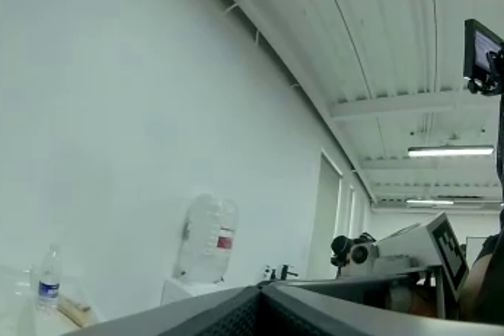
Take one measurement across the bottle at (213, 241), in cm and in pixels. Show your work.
Physical size ~ 24.8 cm
Edge pixels: (184, 235), (231, 245)
Size in the image = sqrt((231 - 184)**2 + (245 - 235)**2) = 48 px
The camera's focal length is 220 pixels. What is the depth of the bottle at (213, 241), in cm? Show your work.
Distance from the camera = focal length * physical size / size in the image = 220 * 24.8 / 48 = 113.7 cm
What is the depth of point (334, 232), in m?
3.21
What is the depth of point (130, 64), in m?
0.91
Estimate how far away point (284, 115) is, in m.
2.06
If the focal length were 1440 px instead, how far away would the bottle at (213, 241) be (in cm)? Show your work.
Distance from the camera = focal length * physical size / size in the image = 1440 * 24.8 / 48 = 744.0 cm
